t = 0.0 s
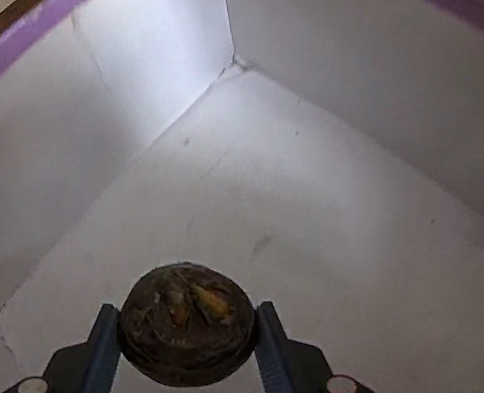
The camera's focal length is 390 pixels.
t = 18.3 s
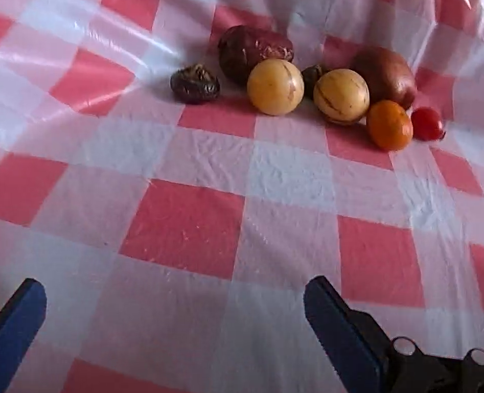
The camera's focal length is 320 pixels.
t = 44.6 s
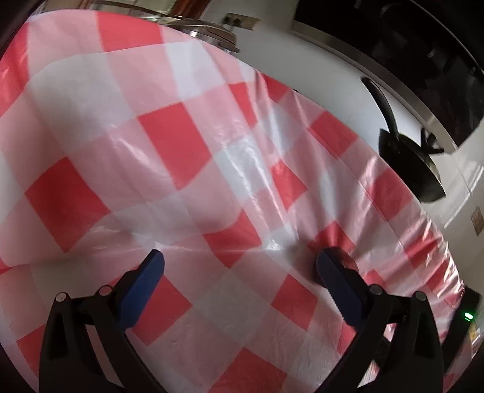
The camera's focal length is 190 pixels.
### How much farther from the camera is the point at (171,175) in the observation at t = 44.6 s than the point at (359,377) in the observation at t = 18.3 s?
1.8 inches

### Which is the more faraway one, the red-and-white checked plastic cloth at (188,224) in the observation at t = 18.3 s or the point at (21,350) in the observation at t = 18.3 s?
the red-and-white checked plastic cloth at (188,224) in the observation at t = 18.3 s

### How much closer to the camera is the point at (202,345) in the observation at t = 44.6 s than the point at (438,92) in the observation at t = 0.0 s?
2.6 inches

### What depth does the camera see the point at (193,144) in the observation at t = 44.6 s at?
5.3 inches

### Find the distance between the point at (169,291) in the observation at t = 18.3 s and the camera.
5.3 inches

